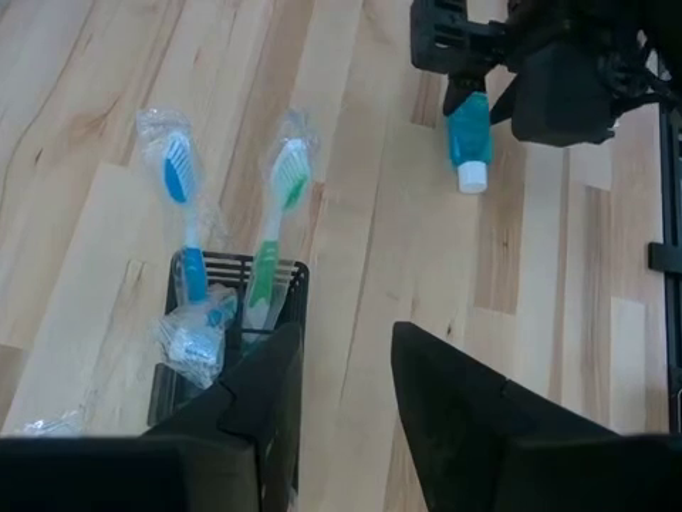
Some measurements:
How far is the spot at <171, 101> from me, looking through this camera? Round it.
15in
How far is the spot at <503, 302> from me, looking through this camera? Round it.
15in
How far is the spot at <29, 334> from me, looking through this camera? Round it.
12in
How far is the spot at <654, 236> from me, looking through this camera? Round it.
17in
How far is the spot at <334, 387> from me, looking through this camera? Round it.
13in
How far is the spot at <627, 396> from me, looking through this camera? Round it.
15in
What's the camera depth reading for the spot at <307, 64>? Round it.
16in
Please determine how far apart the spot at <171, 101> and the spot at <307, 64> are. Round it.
5in
